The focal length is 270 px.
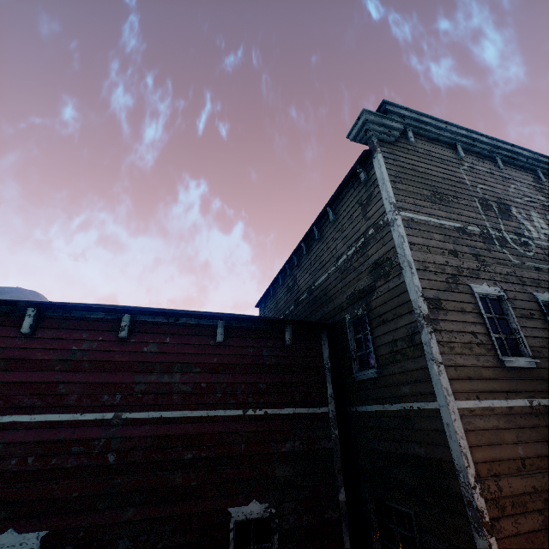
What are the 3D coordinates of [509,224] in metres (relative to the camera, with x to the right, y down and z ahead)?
(6.52, -1.40, 7.63)

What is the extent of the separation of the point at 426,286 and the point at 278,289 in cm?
896

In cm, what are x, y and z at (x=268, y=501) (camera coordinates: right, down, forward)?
(-11, 462, 559)

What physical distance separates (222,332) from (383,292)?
12.9ft

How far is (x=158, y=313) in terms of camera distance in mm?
6332

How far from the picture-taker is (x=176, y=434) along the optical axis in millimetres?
5617

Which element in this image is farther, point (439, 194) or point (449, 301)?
point (439, 194)

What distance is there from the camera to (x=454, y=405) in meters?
4.49

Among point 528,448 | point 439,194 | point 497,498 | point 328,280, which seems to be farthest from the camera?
point 328,280

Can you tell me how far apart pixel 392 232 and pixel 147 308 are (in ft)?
21.5

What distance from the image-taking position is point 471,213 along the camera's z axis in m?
7.32

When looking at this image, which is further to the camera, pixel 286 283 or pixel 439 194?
pixel 286 283

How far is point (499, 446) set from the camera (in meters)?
4.45

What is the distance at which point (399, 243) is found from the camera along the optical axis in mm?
5961

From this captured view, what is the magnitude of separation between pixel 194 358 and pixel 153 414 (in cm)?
134

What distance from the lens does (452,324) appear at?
5.31 metres

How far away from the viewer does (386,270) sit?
20.6 ft

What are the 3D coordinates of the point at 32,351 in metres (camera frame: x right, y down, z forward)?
(-4.87, 1.54, 5.52)

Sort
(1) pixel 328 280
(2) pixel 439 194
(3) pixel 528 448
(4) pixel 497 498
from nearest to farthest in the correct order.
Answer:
(4) pixel 497 498 < (3) pixel 528 448 < (2) pixel 439 194 < (1) pixel 328 280

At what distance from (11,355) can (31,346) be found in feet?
1.05

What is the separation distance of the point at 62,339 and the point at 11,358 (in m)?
0.84

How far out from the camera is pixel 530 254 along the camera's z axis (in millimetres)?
7277

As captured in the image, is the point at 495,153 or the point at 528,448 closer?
the point at 528,448
